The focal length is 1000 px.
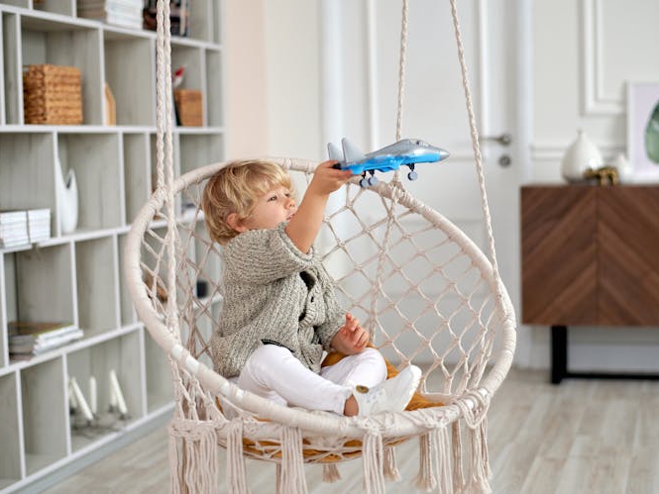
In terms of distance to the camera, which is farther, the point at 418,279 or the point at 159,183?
the point at 418,279

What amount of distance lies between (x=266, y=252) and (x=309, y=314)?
217 millimetres

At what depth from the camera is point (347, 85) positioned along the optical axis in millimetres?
4507

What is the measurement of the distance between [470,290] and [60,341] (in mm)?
1933

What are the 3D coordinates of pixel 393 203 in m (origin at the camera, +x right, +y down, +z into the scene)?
(0.15, -0.10, 2.37)

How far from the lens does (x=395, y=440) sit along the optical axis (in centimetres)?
187

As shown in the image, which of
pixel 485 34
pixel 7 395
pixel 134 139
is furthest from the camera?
pixel 485 34

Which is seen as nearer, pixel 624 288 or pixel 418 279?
pixel 624 288

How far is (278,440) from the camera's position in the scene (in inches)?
70.2

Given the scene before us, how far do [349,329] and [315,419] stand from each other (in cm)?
49

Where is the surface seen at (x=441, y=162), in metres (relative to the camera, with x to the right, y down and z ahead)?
(0.49, -0.37, 4.38)

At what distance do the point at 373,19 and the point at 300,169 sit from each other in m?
2.17

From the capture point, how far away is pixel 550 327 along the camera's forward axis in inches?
162

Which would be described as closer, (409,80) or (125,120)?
(125,120)

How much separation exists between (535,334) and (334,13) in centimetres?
167

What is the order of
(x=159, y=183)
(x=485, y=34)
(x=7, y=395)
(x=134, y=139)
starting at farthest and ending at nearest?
(x=485, y=34), (x=134, y=139), (x=7, y=395), (x=159, y=183)

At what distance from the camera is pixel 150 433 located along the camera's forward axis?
11.3ft

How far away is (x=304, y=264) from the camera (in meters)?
2.00

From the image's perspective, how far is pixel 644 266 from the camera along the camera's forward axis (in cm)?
380

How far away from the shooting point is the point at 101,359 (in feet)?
11.5

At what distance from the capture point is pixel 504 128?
430 centimetres

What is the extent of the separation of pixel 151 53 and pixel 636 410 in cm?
212

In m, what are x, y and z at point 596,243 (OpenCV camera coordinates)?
(1.03, -0.02, 3.84)
